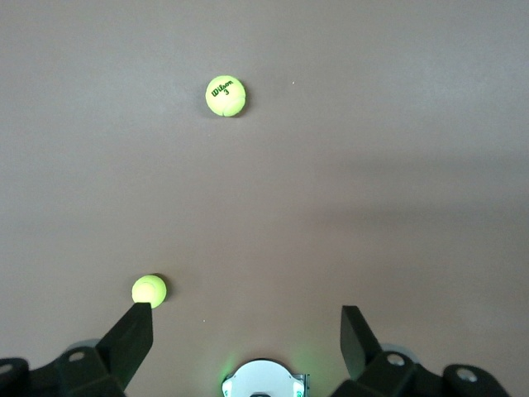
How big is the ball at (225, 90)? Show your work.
Physical size ≈ 6.7 cm
Endpoints: (225, 75), (225, 116)
Apparent size = 116 - 75 = 41 px
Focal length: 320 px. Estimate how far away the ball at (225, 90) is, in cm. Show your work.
Depth = focal length × physical size / apparent size = 320 × 6.7 / 41 = 52.3 cm
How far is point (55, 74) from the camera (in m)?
0.594
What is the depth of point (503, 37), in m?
0.557
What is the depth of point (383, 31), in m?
0.561
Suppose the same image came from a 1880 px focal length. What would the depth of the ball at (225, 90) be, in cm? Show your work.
Depth = focal length × physical size / apparent size = 1880 × 6.7 / 41 = 307.2 cm
